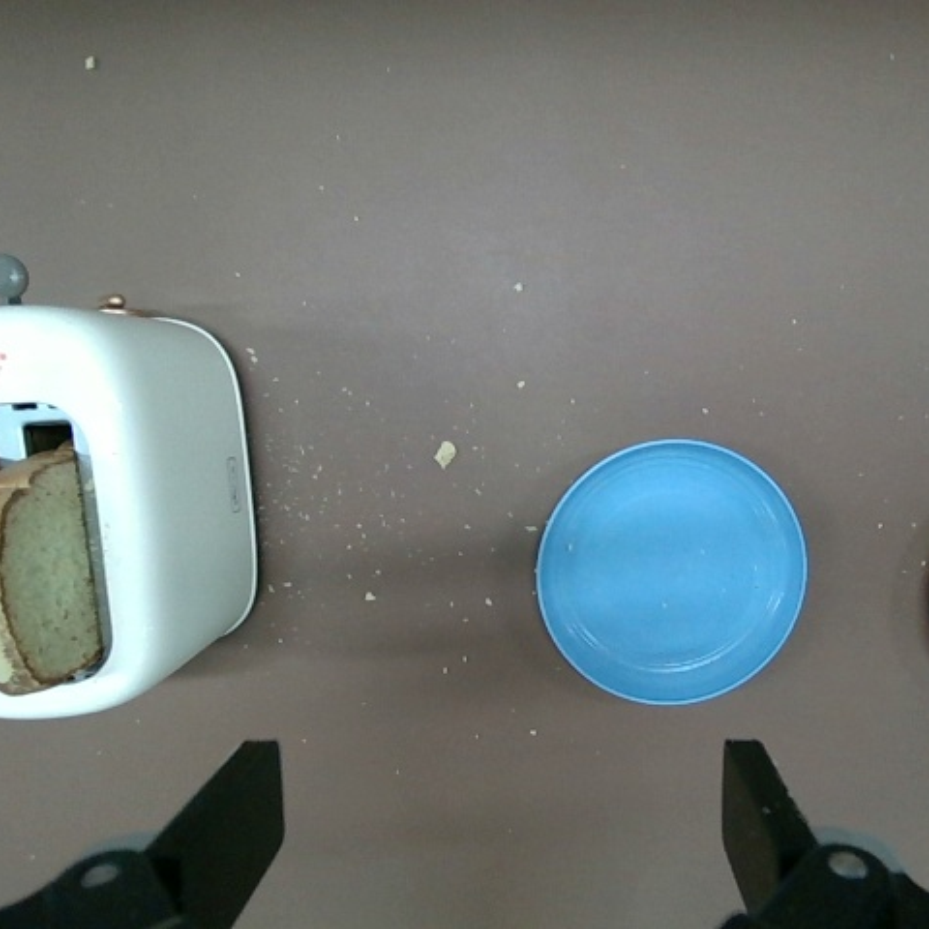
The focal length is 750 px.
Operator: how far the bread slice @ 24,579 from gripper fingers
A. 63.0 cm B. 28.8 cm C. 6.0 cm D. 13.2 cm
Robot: B. 28.8 cm
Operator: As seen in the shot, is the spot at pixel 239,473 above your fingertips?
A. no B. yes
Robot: B. yes
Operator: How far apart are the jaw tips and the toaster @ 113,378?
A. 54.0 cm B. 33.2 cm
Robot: B. 33.2 cm
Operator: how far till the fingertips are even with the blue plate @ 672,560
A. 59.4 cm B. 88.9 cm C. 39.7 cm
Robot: C. 39.7 cm
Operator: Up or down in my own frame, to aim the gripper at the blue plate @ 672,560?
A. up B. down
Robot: B. down
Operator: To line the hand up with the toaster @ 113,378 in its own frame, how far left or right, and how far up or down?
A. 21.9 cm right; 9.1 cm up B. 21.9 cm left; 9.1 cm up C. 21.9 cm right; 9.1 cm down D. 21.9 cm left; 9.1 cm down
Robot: B. 21.9 cm left; 9.1 cm up
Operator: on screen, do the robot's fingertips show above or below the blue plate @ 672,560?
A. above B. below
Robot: B. below
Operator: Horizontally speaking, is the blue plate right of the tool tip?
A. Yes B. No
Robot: A. Yes
